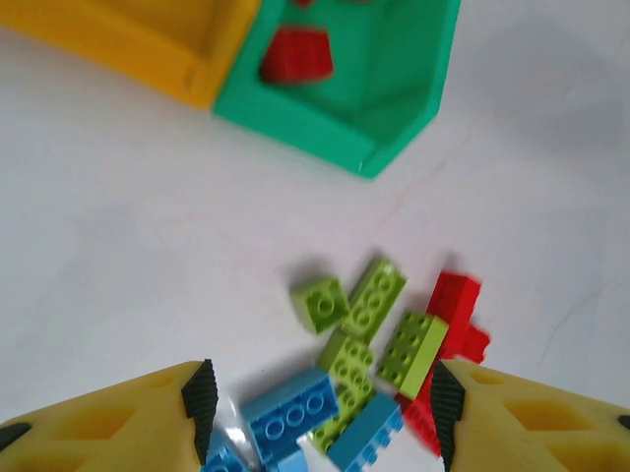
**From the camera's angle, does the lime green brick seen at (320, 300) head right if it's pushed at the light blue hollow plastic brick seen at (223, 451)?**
no

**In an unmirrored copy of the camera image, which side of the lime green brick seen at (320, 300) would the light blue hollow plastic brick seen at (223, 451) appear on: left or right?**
left

